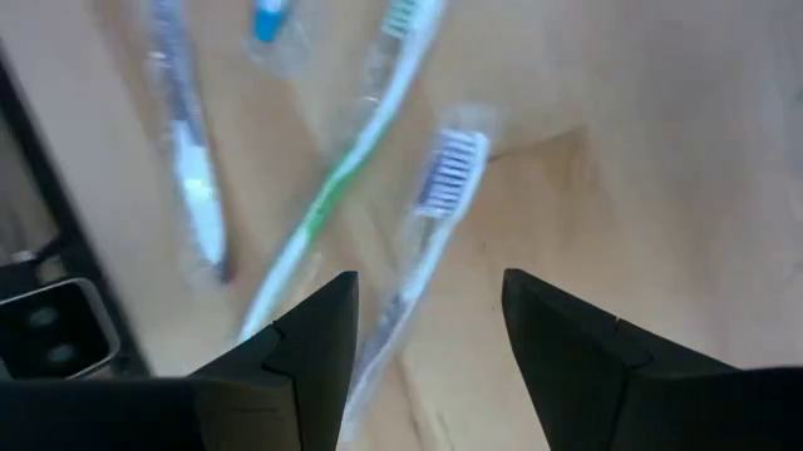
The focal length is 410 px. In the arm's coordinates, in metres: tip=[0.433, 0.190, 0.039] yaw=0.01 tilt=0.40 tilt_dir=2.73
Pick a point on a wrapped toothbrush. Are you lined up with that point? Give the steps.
Wrapped toothbrush: pixel (420, 238)
Spot straight below the gripper: (470, 251)
Gap right in the picture ≈ -0.018 m
Gap up in the picture ≈ 0.003 m
Picture right, in the arm's axes = (cos(yaw), sin(yaw)) = (cos(0.01), sin(0.01)) = (1.000, 0.010)
Picture up, in the arm's axes = (-sin(yaw), cos(yaw)) = (-0.010, 1.000)
Move = gap right × picture right + gap up × picture up = -0.018 × (1.000, 0.010) + 0.003 × (-0.010, 1.000) = (-0.018, 0.003) m
Goal = tip + move = (0.433, 0.190) + (-0.018, 0.003) = (0.415, 0.193) m
Length of the move = √((-0.018)² + 0.003²) = 0.018 m
Lined up (within 0.02 m)? 0.018 < 0.02, so yes
